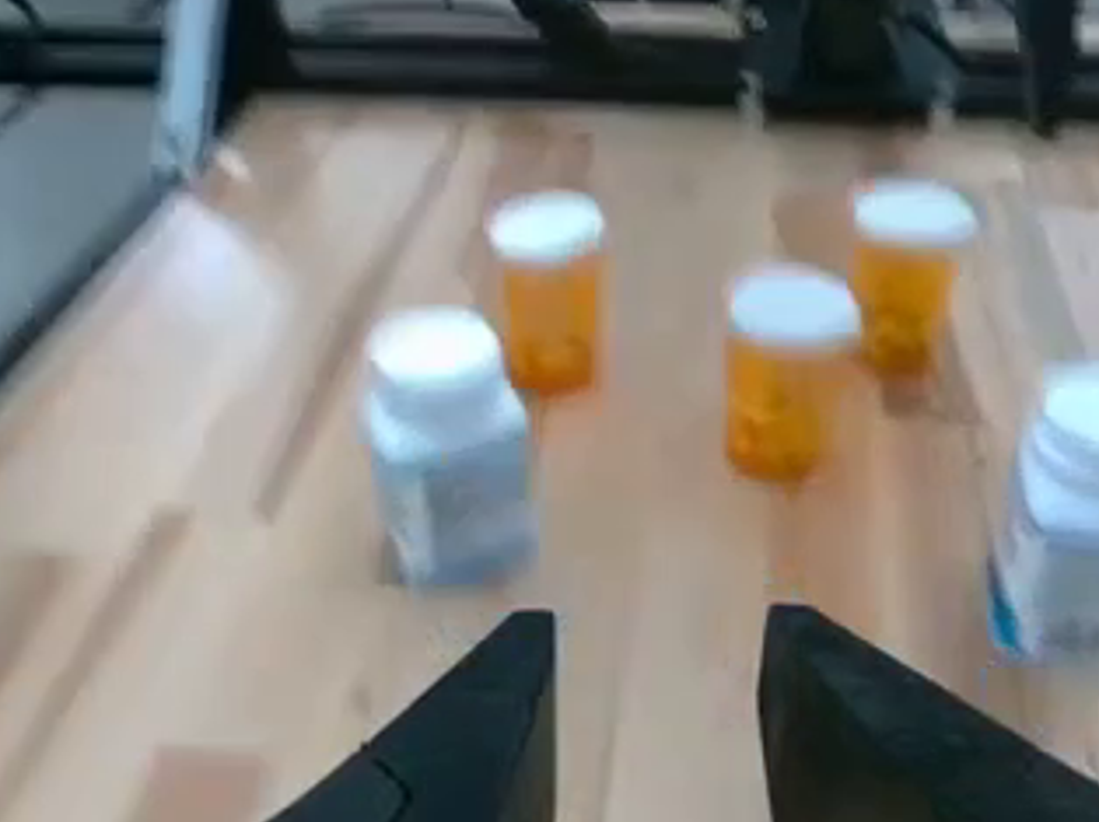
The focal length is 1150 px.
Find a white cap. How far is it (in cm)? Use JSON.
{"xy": [792, 306], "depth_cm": 39.1}
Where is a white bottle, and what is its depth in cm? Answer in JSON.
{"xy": [449, 424], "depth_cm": 34.7}
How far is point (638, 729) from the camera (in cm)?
33.9
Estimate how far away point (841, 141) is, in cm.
65.2
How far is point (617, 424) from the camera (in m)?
0.453
